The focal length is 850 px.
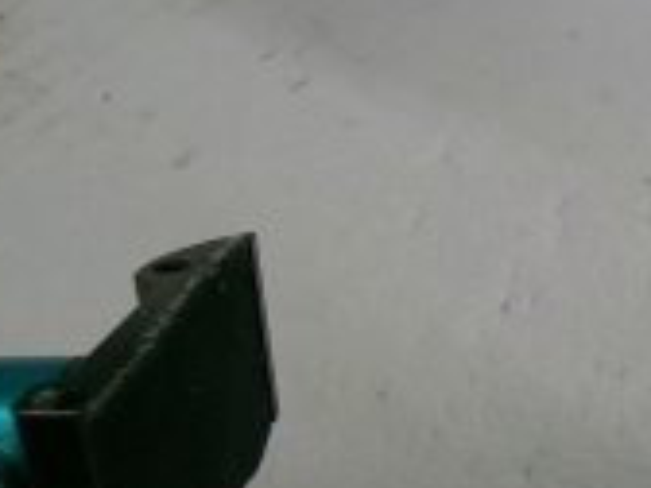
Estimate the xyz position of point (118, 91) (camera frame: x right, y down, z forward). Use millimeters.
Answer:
(-45, -34, 211)

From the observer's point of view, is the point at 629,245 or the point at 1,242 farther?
the point at 1,242

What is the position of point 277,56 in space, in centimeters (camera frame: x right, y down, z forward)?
(-1.0, -4.4, 21.0)

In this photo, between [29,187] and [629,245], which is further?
[29,187]

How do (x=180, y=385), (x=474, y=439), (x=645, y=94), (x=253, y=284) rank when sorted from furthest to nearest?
1. (x=645, y=94)
2. (x=474, y=439)
3. (x=253, y=284)
4. (x=180, y=385)

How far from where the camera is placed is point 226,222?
17.6cm

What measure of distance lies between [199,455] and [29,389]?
0.019m

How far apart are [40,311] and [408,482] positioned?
0.078m

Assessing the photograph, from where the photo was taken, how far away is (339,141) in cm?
18.7

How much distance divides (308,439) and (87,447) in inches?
2.76

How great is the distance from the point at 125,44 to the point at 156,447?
0.519 feet

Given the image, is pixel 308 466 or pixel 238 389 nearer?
pixel 238 389

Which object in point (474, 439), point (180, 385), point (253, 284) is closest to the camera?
point (180, 385)

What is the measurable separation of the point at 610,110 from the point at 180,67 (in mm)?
100

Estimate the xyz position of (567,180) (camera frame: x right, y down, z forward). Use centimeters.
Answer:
(4.9, -1.3, 16.8)

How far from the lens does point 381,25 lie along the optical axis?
21.2 centimetres

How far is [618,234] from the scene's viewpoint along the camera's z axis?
0.511 ft

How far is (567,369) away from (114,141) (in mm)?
113

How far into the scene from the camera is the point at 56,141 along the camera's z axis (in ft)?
0.664

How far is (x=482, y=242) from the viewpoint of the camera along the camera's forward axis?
161 millimetres

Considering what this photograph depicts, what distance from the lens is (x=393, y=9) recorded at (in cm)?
21.6

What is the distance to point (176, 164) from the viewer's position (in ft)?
0.625

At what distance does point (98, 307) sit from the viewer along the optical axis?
0.548ft
